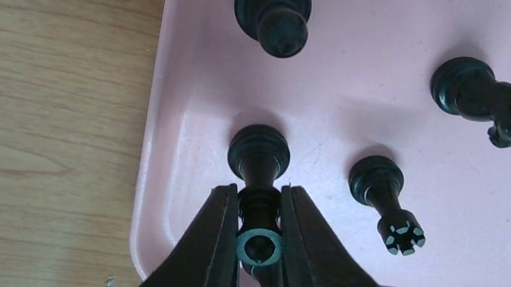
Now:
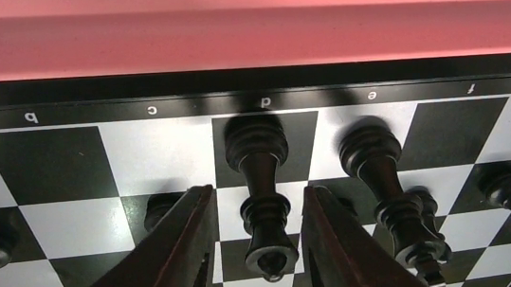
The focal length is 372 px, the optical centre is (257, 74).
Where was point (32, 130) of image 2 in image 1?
out of view
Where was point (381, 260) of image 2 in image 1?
on the gripper
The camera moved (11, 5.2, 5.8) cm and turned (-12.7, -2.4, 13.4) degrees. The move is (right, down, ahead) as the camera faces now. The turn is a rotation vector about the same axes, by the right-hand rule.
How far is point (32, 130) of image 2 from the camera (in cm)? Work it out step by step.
In image 1: out of view, so can't triangulate
Estimated depth ≈ 10.1 cm
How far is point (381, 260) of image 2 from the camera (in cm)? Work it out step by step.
In image 1: it moves with the camera, so can't triangulate
Estimated depth ≈ 5.7 cm
